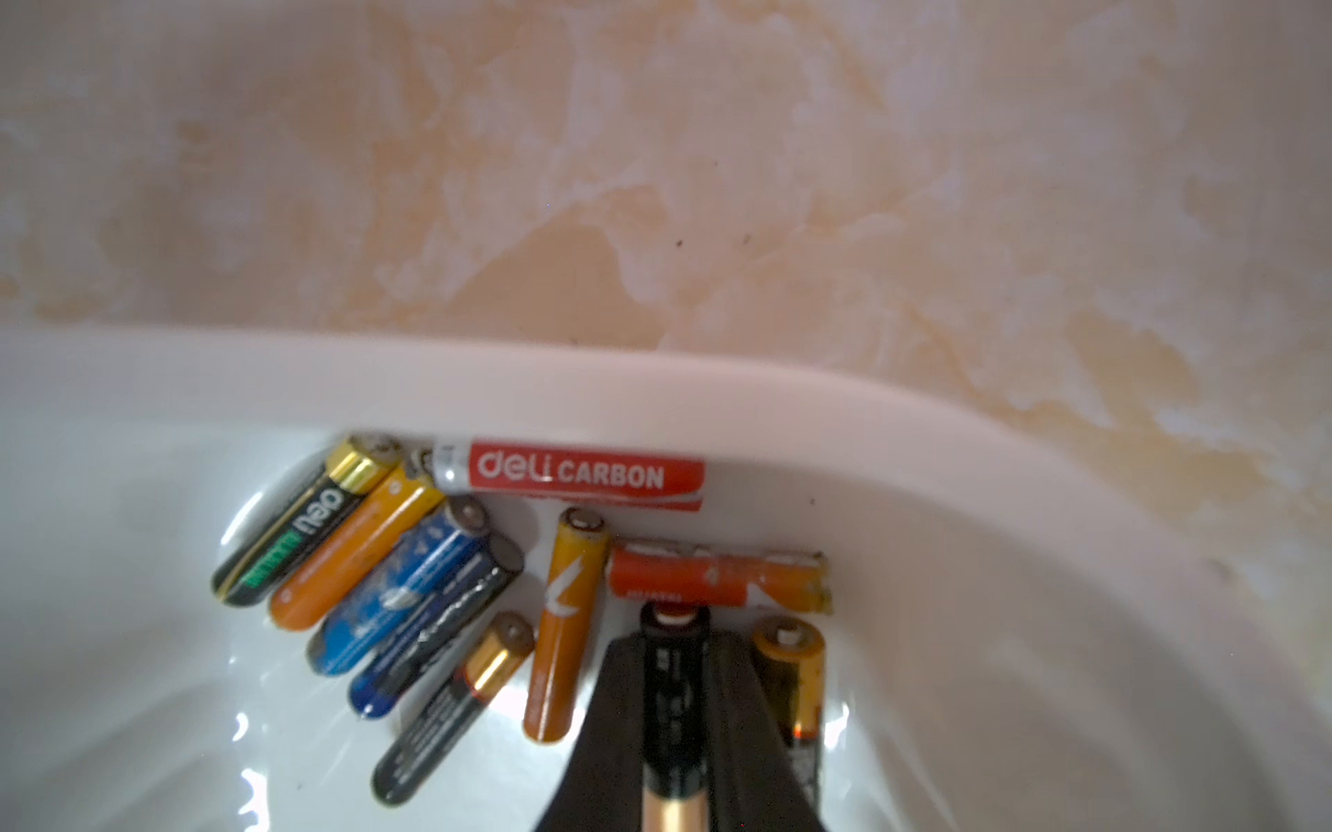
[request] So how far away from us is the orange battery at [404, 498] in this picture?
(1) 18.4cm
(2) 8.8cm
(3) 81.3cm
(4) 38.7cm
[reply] (2) 8.8cm
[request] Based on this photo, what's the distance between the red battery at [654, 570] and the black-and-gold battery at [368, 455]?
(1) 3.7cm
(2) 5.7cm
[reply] (2) 5.7cm
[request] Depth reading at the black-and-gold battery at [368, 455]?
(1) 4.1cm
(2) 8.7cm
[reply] (2) 8.7cm
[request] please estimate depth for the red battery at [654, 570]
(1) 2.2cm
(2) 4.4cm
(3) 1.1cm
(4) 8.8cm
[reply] (4) 8.8cm
